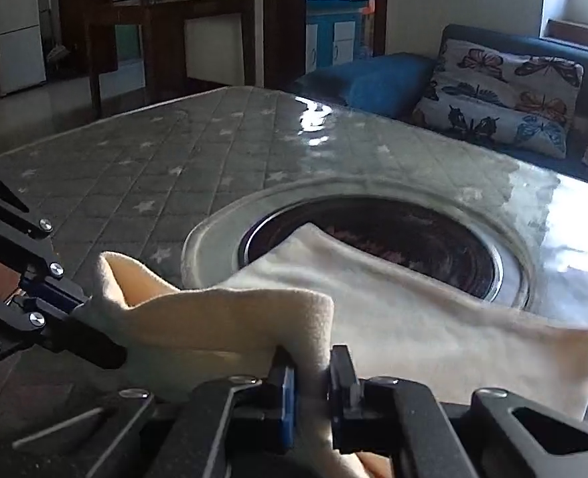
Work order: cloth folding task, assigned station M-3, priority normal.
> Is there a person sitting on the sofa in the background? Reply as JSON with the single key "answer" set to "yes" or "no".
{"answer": "no"}
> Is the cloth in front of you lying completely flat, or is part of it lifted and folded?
Partly lifted and folded
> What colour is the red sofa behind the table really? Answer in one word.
Blue
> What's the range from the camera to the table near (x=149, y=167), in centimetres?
62.6 cm
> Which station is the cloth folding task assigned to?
Station M-3
